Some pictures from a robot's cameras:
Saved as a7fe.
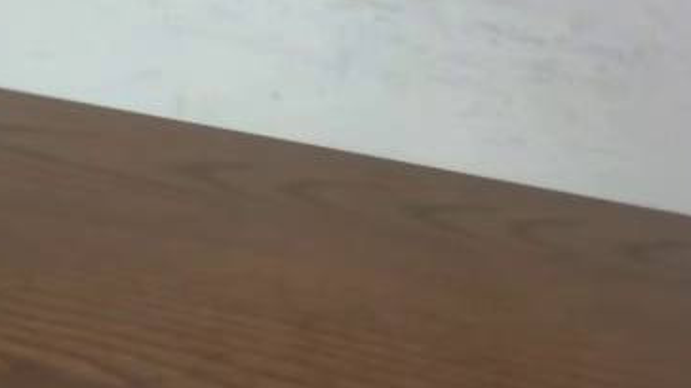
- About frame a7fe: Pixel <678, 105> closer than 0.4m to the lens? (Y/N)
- N
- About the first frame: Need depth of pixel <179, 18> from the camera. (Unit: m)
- about 0.558m
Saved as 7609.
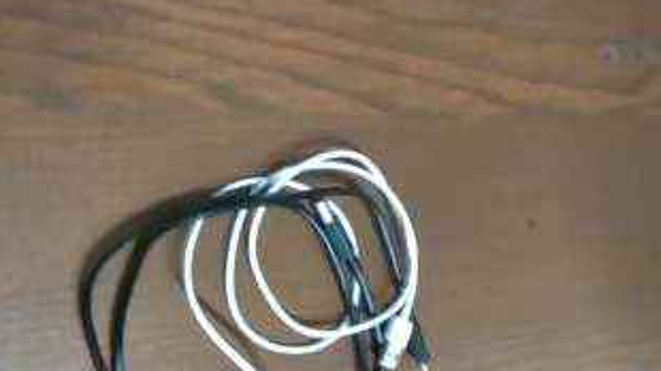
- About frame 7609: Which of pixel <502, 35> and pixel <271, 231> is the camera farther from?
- pixel <502, 35>
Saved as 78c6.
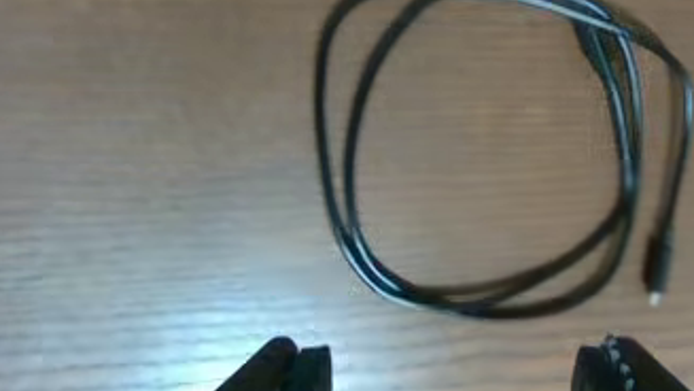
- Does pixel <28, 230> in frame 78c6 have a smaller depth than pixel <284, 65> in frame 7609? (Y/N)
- Y
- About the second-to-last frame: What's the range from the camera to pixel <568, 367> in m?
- about 0.455m
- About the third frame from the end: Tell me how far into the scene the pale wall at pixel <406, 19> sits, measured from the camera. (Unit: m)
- about 0.584m
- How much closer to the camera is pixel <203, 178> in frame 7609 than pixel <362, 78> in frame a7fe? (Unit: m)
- 0.286m
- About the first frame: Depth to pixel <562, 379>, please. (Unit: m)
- about 0.383m
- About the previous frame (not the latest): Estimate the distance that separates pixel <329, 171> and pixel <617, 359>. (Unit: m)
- about 0.264m
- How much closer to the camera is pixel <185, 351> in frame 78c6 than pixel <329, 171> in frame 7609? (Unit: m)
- 0.092m
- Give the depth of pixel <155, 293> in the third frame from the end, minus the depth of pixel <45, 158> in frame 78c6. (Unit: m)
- 0.101m
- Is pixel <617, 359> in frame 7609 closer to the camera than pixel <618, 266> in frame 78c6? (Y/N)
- N
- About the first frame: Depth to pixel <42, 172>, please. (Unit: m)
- about 0.434m
